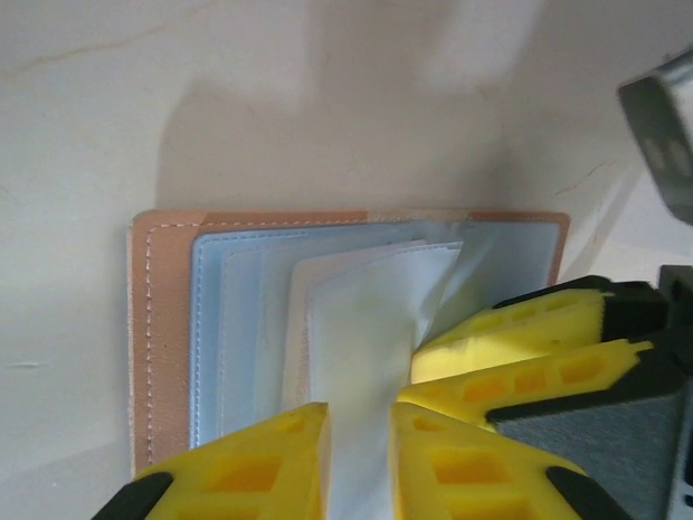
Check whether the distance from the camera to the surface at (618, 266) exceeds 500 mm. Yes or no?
no

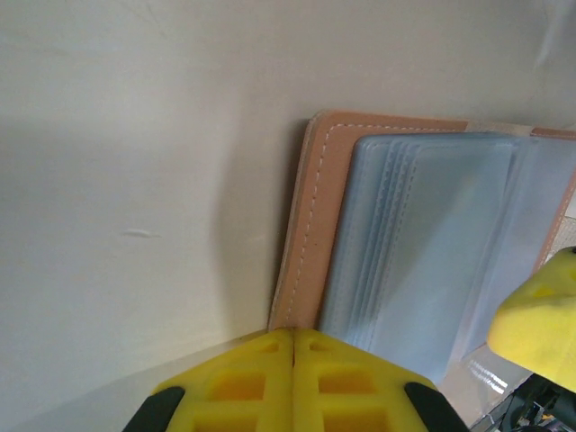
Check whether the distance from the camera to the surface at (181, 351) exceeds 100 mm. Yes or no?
no

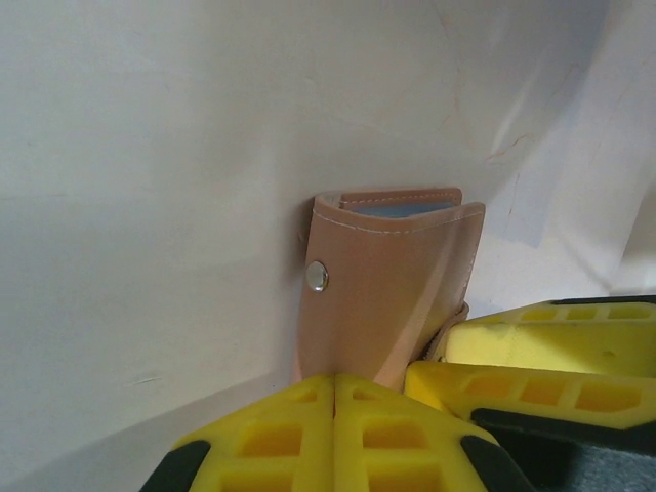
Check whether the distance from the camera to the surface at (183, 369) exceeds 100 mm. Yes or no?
no

